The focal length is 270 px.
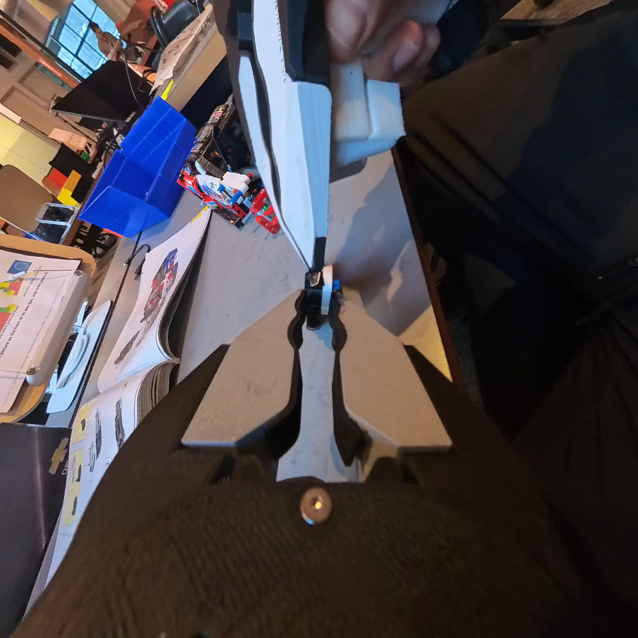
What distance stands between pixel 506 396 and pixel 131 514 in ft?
1.15

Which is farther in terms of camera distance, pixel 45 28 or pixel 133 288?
pixel 45 28

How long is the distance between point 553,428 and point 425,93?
14.13 inches

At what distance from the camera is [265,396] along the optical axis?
0.250 feet

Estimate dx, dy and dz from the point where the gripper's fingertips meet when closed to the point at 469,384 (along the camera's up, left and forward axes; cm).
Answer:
(-19.6, -41.6, 58.9)

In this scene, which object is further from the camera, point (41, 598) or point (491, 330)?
point (491, 330)

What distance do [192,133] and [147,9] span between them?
13.026ft

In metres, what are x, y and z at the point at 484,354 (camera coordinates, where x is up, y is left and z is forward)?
(-0.043, -0.199, 0.322)

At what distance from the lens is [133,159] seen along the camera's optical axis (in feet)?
2.26

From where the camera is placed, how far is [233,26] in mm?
119

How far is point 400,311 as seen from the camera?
16.1 cm

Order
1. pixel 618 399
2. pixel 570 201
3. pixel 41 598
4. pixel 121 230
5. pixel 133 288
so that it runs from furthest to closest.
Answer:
pixel 121 230 → pixel 133 288 → pixel 570 201 → pixel 618 399 → pixel 41 598

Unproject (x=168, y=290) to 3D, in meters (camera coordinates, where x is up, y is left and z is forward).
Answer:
(0.040, 0.209, 0.371)

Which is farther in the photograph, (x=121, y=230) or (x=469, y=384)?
(x=469, y=384)

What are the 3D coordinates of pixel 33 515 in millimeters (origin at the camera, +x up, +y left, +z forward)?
(-240, 349, 327)

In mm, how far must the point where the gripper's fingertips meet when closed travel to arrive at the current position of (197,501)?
115

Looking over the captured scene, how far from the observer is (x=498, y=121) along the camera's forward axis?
0.24 metres

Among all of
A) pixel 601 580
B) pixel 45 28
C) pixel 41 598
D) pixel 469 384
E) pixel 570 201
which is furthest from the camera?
pixel 45 28

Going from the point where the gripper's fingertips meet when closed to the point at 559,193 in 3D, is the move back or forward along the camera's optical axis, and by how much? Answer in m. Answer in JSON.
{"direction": "forward", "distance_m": 0.052}

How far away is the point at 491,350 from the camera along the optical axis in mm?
308

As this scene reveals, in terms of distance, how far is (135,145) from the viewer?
25.21 inches

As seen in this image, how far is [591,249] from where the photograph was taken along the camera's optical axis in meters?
0.19

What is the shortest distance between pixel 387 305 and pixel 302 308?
0.07m

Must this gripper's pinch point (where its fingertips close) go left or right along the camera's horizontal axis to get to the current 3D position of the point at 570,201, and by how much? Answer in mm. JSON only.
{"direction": "right", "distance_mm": 188}

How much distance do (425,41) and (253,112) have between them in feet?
0.29

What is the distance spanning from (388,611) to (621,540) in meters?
0.19

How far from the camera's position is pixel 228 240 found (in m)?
0.34
